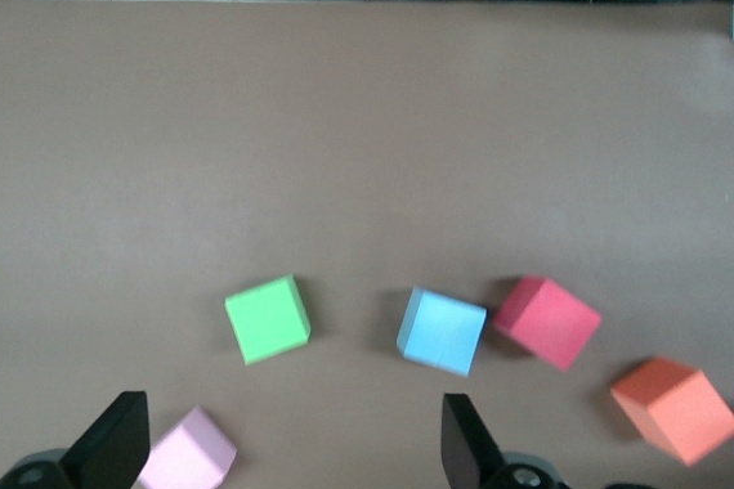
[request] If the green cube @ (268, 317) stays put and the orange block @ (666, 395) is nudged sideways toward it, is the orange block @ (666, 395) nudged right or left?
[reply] Left.
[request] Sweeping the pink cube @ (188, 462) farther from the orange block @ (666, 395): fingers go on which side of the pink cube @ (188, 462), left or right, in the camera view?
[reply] Right.
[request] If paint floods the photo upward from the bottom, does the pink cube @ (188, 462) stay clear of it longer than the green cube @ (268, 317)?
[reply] No.
